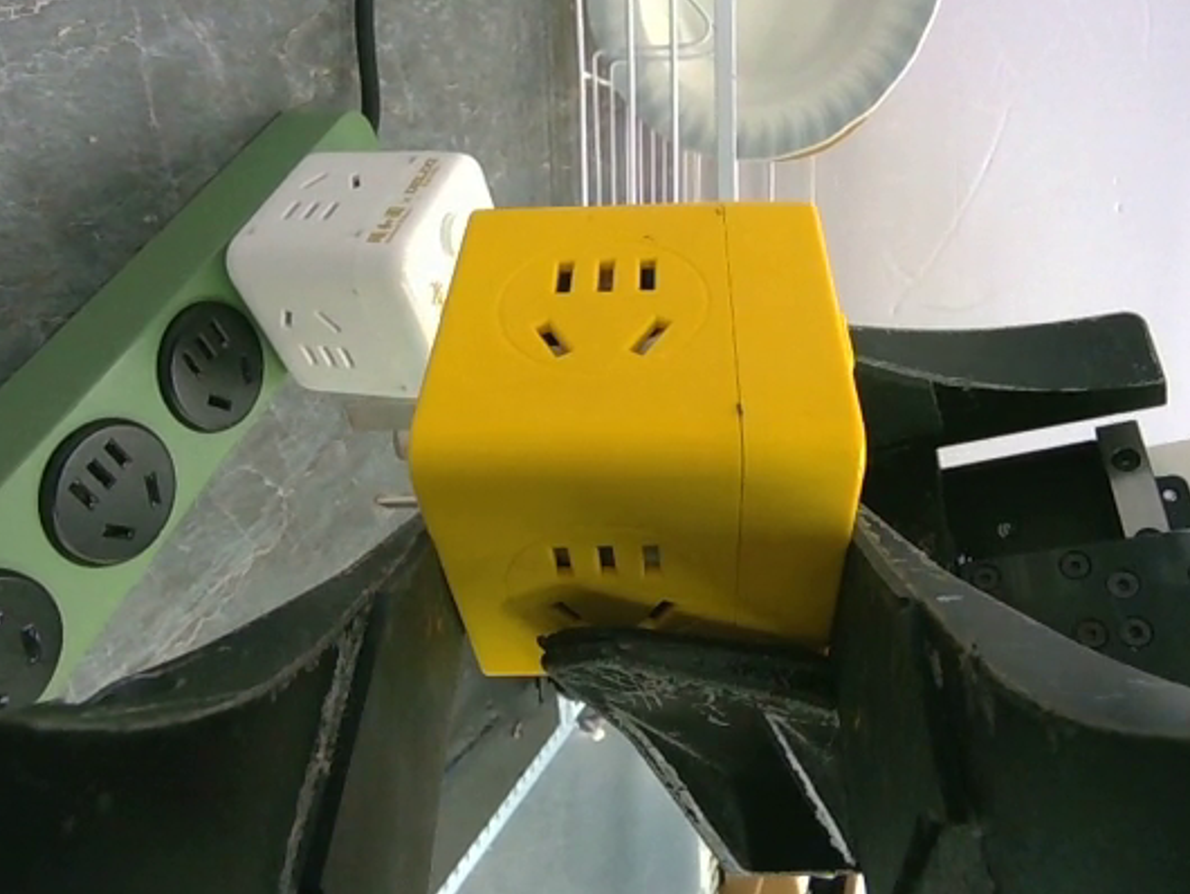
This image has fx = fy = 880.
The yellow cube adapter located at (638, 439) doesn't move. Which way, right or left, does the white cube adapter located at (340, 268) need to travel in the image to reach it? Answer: right
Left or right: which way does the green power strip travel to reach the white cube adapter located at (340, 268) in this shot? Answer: right
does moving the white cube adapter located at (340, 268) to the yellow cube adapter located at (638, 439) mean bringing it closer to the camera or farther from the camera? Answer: closer
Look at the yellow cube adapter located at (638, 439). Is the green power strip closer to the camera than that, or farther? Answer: farther
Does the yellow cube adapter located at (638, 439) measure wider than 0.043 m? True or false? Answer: True.
